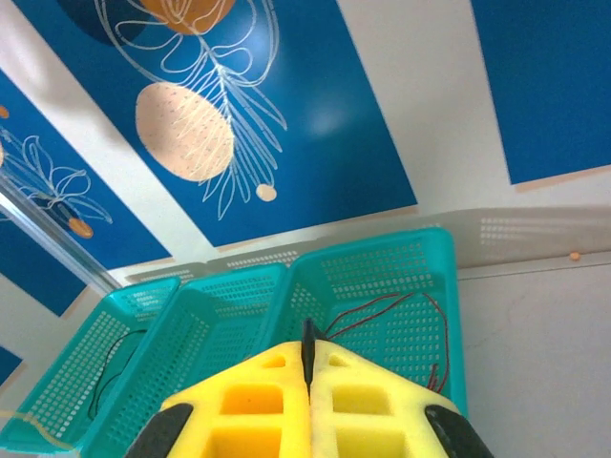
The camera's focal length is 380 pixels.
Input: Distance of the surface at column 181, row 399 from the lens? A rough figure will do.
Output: about 0.07 meters
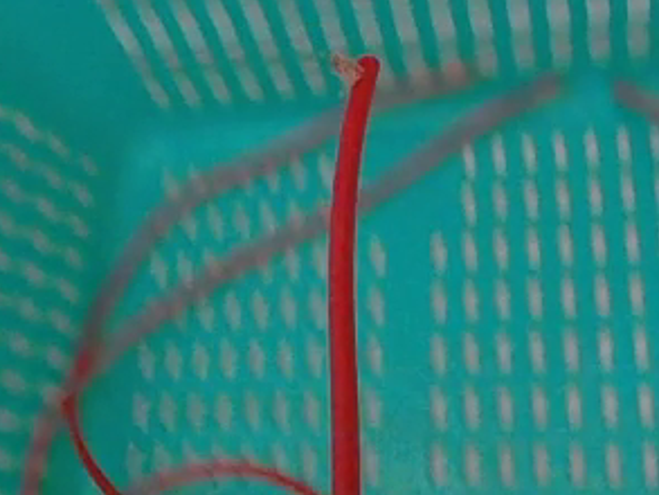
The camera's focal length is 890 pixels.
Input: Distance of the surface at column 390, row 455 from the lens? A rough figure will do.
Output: about 0.24 meters
